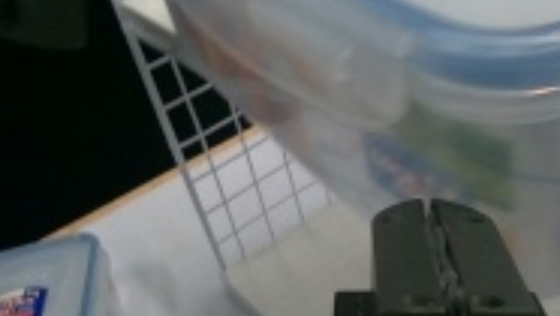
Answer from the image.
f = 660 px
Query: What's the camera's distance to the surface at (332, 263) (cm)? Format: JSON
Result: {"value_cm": 42.5}
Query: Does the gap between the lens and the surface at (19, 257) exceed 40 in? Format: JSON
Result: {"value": false}
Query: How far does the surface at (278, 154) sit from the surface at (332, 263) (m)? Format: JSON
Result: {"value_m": 0.160}
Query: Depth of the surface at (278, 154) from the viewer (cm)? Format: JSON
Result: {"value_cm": 56.4}
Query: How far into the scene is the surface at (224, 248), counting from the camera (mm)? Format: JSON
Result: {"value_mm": 485}
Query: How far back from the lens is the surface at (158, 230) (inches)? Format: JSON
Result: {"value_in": 20.6}
